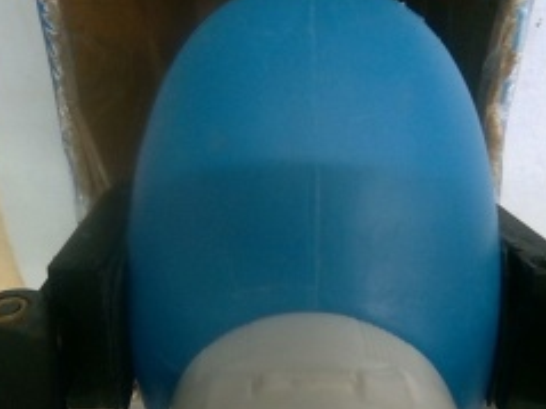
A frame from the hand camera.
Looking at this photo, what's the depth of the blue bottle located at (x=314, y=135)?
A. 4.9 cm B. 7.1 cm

B. 7.1 cm

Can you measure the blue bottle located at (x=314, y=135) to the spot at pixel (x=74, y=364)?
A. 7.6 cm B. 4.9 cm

B. 4.9 cm

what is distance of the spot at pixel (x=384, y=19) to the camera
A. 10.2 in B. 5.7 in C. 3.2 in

C. 3.2 in

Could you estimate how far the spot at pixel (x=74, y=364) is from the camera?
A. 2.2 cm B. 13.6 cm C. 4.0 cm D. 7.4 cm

D. 7.4 cm

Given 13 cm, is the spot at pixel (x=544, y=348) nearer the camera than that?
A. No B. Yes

B. Yes

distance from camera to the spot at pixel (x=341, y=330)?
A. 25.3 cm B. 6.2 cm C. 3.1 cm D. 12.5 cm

B. 6.2 cm

